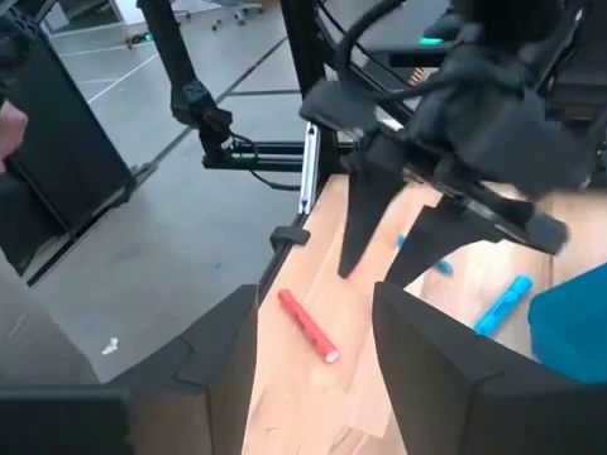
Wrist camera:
| the point at (420, 417) depth from viewpoint | 0.08 m |
| distant one of the point at (48, 285), the point at (423, 72) | The point at (48, 285) |
| the point at (53, 264) → the point at (420, 417) length | 2.48 m |
| the point at (200, 303) camera distance | 1.71 m |
| the point at (99, 167)/the point at (146, 276) closer to camera | The point at (146, 276) |
